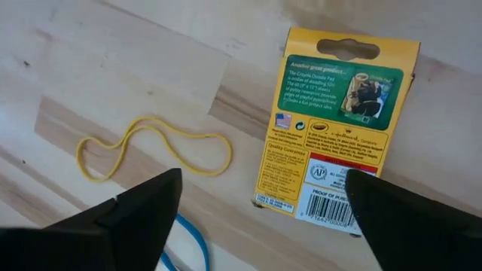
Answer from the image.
**Question:** For alignment with the yellow card packet at (336,123), what lateral step should the arm take? Roughly is fine.
**Answer:** right by 0.04 m

**Question:** What's the depth of the yellow card packet at (336,123) in this frame? Roughly is fine.
**Answer:** approximately 0.14 m

